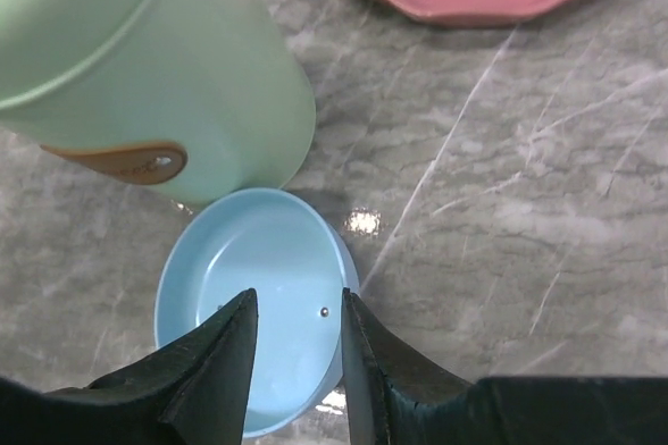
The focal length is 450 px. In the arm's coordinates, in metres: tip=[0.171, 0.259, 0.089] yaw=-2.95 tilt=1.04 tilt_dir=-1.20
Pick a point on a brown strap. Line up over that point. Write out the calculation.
Brown strap: at (153, 162)
Going straight down, the gripper lands at: (349, 306)
Error right in the picture ≈ -0.058 m
Error up in the picture ≈ 0.054 m
Picture right, in the arm's axes = (cos(yaw), sin(yaw)) = (cos(-2.95), sin(-2.95)) = (-0.982, -0.190)
Picture up, in the arm's axes = (-sin(yaw), cos(yaw)) = (0.190, -0.982)
Move = error right × picture right + error up × picture up = -0.058 × (-0.982, -0.190) + 0.054 × (0.190, -0.982) = (0.067, -0.042) m
New position = tip + move = (0.171, 0.259) + (0.067, -0.042) = (0.238, 0.217) m
Length of the move = √(0.067² + (-0.042)²) = 0.079 m
Lined up before moving (within 0.02 m)? 0.079 ≥ 0.02, so no
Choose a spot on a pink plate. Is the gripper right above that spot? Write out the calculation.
Pink plate: at (449, 1)
Going straight down, the gripper lands at: (349, 306)
Error right in the picture ≈ 0.054 m
Error up in the picture ≈ 0.153 m
Picture right, in the arm's axes = (cos(yaw), sin(yaw)) = (cos(-2.95), sin(-2.95)) = (-0.982, -0.190)
Picture up, in the arm's axes = (-sin(yaw), cos(yaw)) = (0.190, -0.982)
Move = error right × picture right + error up × picture up = 0.054 × (-0.982, -0.190) + 0.153 × (0.190, -0.982) = (-0.024, -0.161) m
New position = tip + move = (0.171, 0.259) + (-0.024, -0.161) = (0.147, 0.098) m
Length of the move = √((-0.024)² + (-0.161)²) = 0.163 m
Lined up (within 0.02 m)? 0.163 ≥ 0.02, so no
